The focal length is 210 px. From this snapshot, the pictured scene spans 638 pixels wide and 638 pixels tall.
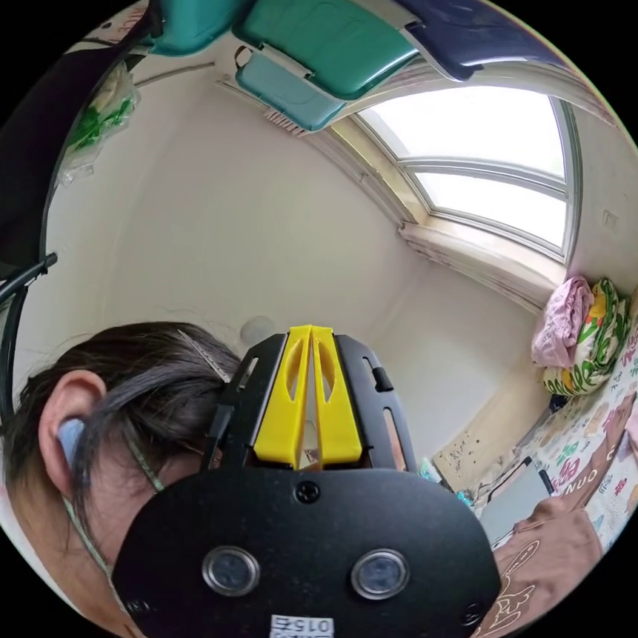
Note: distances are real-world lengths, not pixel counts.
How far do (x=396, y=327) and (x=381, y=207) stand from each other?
7.482ft

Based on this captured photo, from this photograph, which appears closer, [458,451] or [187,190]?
[187,190]

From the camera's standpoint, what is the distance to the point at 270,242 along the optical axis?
2.574 meters

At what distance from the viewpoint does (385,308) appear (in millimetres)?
3974

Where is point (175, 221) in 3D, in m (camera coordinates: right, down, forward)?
(-1.617, -1.152, 1.932)

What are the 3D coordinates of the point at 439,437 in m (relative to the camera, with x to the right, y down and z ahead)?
(2.028, 1.923, 2.812)

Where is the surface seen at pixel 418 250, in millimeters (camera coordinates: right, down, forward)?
(1953, -1359, 3786)

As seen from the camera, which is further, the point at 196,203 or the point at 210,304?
the point at 210,304

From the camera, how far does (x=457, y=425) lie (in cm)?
267.0

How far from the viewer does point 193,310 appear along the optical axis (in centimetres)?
240.9

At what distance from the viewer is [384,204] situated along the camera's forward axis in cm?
309.5

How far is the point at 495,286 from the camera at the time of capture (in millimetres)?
2627

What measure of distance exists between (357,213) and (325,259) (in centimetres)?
89.2

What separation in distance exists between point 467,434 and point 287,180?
14.729ft

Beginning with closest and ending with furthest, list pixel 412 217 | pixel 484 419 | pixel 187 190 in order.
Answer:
pixel 187 190 < pixel 484 419 < pixel 412 217

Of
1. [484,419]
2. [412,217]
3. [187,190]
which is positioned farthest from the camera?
[412,217]

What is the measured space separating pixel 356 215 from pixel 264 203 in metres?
1.383

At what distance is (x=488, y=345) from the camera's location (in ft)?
8.923

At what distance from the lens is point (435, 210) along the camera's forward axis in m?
3.165

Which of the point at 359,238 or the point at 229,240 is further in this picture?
the point at 359,238

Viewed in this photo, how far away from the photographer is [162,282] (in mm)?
2101

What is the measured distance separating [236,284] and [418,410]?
3.555 meters

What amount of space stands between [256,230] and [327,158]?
4.717 feet
